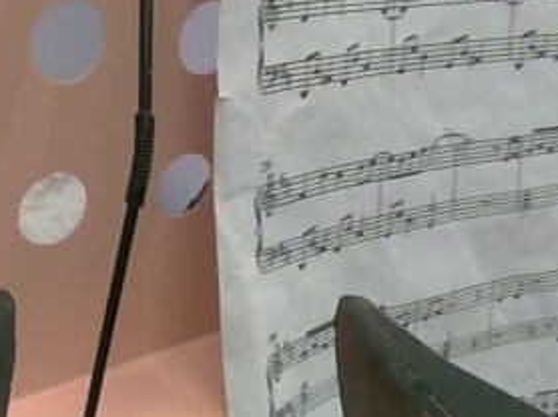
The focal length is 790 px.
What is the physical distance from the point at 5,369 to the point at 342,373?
0.198 feet

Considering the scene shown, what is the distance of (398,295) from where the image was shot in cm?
26.4

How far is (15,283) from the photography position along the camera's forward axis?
7.67 inches

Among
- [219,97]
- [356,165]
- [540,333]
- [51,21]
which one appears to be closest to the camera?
[51,21]

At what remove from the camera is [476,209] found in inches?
10.69

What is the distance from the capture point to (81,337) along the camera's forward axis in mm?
219

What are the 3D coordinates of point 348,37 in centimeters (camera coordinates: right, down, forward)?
(1.9, -4.8, 22.4)

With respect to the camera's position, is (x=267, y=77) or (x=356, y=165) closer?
(x=267, y=77)

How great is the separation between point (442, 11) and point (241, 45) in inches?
2.84

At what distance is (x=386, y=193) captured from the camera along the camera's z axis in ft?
0.825

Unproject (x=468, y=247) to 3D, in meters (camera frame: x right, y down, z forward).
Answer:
(0.064, 0.013, 0.275)

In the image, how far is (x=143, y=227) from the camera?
21.7cm

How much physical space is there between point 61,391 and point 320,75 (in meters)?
0.116

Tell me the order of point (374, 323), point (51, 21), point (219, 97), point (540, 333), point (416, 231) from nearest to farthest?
1. point (374, 323)
2. point (51, 21)
3. point (219, 97)
4. point (416, 231)
5. point (540, 333)

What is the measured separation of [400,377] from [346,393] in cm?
3.7

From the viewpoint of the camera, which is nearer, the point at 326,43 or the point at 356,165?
the point at 326,43

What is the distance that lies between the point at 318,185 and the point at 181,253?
0.045 metres

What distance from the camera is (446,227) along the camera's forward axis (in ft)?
0.880

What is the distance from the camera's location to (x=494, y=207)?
0.274 meters

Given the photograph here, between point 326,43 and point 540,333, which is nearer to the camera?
point 326,43

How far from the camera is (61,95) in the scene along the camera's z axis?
0.597 ft

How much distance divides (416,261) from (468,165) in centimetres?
3.6

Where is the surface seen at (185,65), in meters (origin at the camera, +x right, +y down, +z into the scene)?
(-0.025, -0.037, 0.205)
